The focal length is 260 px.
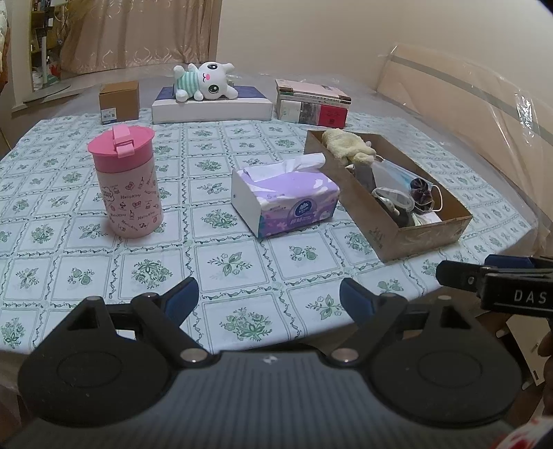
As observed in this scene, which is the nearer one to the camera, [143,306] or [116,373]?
[116,373]

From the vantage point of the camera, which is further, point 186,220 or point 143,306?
point 186,220

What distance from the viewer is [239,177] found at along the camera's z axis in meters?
0.360

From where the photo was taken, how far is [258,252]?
34.0 cm

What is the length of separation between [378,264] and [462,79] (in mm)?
1451

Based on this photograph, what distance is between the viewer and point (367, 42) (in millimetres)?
1439

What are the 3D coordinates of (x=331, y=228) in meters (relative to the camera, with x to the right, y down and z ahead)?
(0.096, 0.016, 0.393)

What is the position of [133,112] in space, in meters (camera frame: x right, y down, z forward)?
(-0.415, -0.324, 0.661)

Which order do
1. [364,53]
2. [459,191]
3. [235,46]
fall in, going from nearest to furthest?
[459,191] < [235,46] < [364,53]

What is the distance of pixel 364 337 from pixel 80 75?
2625mm

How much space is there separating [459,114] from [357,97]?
62.7 centimetres

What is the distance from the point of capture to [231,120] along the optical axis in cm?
71.3

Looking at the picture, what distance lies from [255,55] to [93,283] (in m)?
1.552

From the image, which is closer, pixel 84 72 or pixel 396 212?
pixel 396 212

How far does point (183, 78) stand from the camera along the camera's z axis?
62.9 centimetres

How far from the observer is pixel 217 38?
1247 mm

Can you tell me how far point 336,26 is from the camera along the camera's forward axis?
133.0 cm

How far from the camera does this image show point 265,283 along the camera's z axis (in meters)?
0.307

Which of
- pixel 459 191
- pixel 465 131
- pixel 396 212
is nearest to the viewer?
pixel 396 212

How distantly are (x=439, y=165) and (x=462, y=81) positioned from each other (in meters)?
0.850

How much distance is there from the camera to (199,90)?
25.76 inches

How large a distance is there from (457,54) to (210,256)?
1.751 m

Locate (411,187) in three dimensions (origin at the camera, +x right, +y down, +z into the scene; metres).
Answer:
(0.265, -0.059, 0.429)
